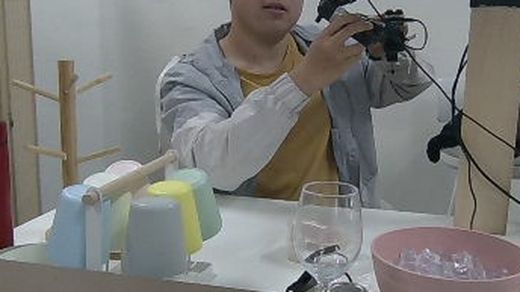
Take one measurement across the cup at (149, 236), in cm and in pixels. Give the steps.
Real size ≈ 6.4 cm
Edges: (126, 236), (183, 236)
Size in the image = 183 − 126 = 57 px
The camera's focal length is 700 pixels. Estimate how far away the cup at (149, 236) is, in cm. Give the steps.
Depth = focal length × real size / size in the image = 700 × 6.4 / 57 = 78.6 cm
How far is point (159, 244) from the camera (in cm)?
79.4
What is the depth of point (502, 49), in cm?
118.2
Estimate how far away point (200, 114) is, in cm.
140.1
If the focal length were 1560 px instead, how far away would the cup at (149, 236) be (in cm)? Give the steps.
Depth = focal length × real size / size in the image = 1560 × 6.4 / 57 = 175.2 cm
